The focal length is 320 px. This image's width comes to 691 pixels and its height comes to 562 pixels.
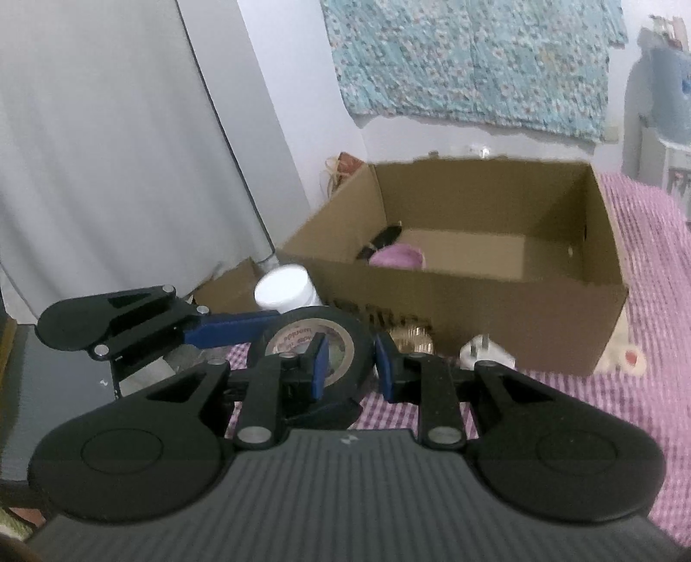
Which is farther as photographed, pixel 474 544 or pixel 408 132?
pixel 408 132

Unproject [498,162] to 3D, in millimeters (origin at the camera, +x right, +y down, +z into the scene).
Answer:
(203, -165, 384)

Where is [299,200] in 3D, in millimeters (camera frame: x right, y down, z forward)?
(-211, -342, 1285)

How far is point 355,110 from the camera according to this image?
1.257m

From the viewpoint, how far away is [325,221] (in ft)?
1.428

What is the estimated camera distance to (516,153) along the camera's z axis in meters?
1.235

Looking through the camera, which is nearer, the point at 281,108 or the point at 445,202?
the point at 445,202

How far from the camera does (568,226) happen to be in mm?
379

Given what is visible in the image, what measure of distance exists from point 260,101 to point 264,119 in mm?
72

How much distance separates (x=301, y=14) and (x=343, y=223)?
111.1 cm

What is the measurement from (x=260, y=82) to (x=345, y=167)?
56.7 centimetres

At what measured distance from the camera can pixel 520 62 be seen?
3.136ft

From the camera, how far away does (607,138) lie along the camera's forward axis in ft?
3.203

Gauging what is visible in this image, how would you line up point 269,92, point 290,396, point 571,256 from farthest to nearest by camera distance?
point 269,92, point 571,256, point 290,396

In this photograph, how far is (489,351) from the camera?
0.891 feet

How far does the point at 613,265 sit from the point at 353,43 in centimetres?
127.7

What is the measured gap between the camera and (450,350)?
32.1 cm

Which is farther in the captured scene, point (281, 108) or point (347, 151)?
point (347, 151)

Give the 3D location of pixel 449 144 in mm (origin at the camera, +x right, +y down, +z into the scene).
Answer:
(444, -621, 1293)

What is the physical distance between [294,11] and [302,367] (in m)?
1.373

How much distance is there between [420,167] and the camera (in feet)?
1.467

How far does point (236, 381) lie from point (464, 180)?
1.405 ft

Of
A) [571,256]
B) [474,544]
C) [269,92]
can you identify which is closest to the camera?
[474,544]
